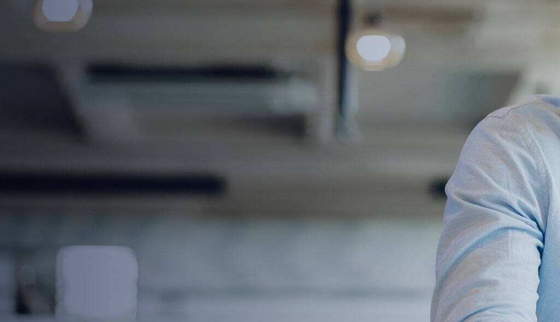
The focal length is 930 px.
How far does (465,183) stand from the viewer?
99 centimetres

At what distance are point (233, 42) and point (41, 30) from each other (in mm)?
1324

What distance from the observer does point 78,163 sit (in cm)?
814

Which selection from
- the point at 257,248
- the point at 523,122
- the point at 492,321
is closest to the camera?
the point at 492,321

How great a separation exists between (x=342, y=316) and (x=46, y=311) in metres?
3.14

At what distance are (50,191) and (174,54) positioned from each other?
2.36m

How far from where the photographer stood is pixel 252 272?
9.13m

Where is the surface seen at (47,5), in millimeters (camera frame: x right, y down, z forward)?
(-1188, -801, 4904)

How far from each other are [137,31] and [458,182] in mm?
5688

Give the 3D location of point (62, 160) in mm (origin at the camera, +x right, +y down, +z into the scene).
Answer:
(-1826, -8, 8125)

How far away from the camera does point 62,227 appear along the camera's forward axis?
928 cm

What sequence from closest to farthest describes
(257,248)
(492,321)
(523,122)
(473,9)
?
(492,321) < (523,122) < (473,9) < (257,248)

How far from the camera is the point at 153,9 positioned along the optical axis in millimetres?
6470

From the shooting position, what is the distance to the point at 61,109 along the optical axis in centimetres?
799

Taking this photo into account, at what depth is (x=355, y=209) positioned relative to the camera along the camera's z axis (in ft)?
28.4

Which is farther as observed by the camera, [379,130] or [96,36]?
[379,130]

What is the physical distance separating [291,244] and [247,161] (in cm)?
140

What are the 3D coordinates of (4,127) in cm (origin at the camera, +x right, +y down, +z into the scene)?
(-229, -29, 809)

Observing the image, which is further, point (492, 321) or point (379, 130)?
point (379, 130)

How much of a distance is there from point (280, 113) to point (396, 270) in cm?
244

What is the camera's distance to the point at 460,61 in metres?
6.50

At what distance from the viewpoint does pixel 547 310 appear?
102cm
